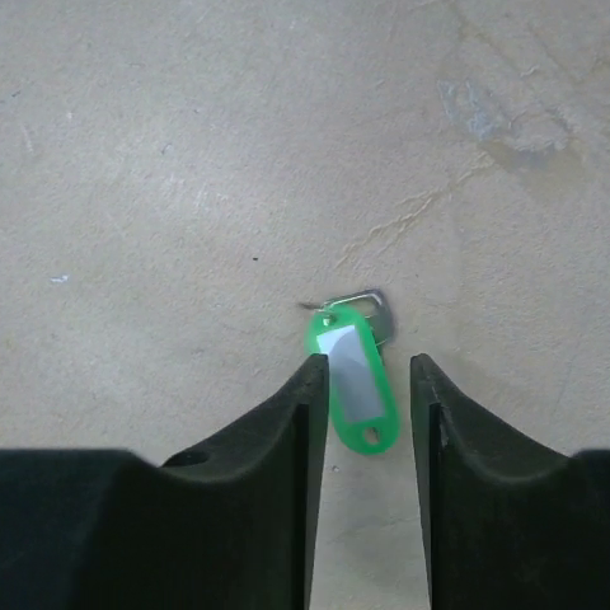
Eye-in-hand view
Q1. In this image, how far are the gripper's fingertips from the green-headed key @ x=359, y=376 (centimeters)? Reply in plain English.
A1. It measures 2.1 centimeters.

